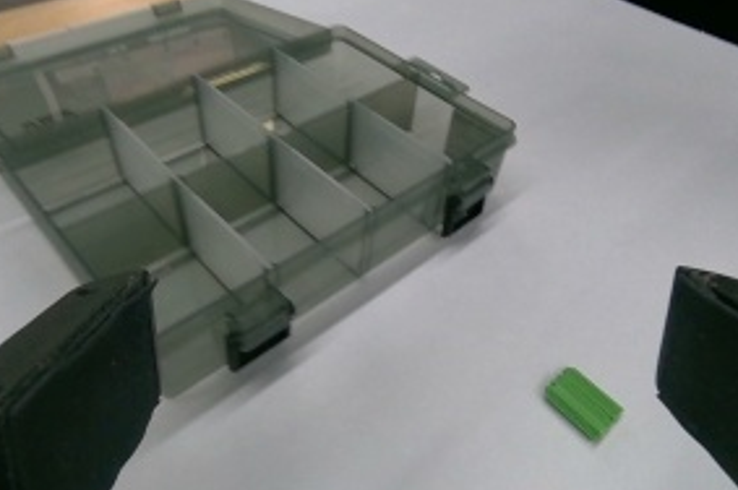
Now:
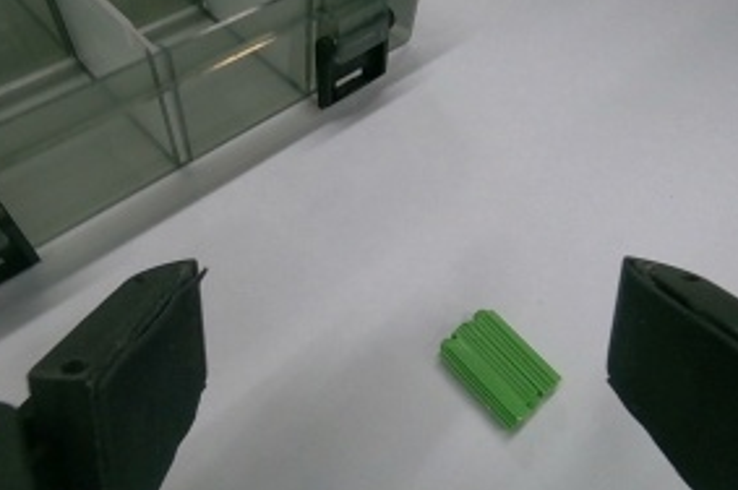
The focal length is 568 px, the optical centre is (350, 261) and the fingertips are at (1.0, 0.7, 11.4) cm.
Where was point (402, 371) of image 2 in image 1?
[521, 406]
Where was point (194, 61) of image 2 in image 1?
[388, 216]
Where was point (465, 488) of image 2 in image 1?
[571, 477]
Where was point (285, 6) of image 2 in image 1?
[434, 180]
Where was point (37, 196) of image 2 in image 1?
[297, 296]
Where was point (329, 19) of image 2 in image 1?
[456, 185]
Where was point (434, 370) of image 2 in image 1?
[541, 404]
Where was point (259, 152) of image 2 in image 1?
[405, 267]
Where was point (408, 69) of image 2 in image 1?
[493, 209]
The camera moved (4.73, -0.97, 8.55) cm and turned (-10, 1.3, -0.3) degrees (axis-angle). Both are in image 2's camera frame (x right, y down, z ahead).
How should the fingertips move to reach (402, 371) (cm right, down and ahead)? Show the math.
In image 1: (521, 406)
Lens distortion: small
Corrected for the turn = (521, 406) rotated by (10, -1.3, 0.3) degrees = (502, 304)
Shift in x = 502 - 402 = 100 px
Pixels from centre = 502 - 350 = 152 px
Depth = (focal length × move right - pixels from centre × move ahead) / shift = (568 × 4.73 - 152 × 8.55) / 100 = (2686.64 - 1299.6) / 100 = 1387.04 / 100 = 13.9 cm
Right of the camera = (x - centre x) × depth / focal length = (402 - 350) × 13.9 / 568 = 1.3 cm
Down from the camera = (y - centre y) × depth / focal length = (371 - 261) × 13.9 / 568 = 2.7 cm
Offset = (right, down, depth) - fingertips = (1.3, 2.7, 13.9) - (1.0, 0.7, 11.4) = (0.3, 2.0, 2.5) cm
If I closed now, would that point be between the fingertips? no
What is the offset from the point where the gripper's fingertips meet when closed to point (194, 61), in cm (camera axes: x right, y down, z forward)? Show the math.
In image 1: (388, 216)
Lens distortion: small
Corrected for the turn = (388, 216) rotated by (10, -1.3, 0.3) degrees = (376, 114)
Shift in x = 376 - 194 = 182 px
Pixels from centre = 376 - 350 = 26 px
Depth = (focal length × move right - pixels from centre × move ahead) / shift = (568 × 4.73 - 26 × 8.55) / 182 = (2686.64 - 222.3) / 182 = 2464.34 / 182 = 13.5 cm
Right of the camera = (x - centre x) × depth / focal length = (194 - 350) × 13.5 / 568 = -3.7 cm
Down from the camera = (y - centre y) × depth / focal length = (61 - 261) × 13.5 / 568 = -4.8 cm
Offset = (right, down, depth) - fingertips = (-3.7, -4.8, 13.5) - (1.0, 0.7, 11.4) = (-4.7, -5.5, 2.1) cm
If I closed now, would that point be between the fingertips? no
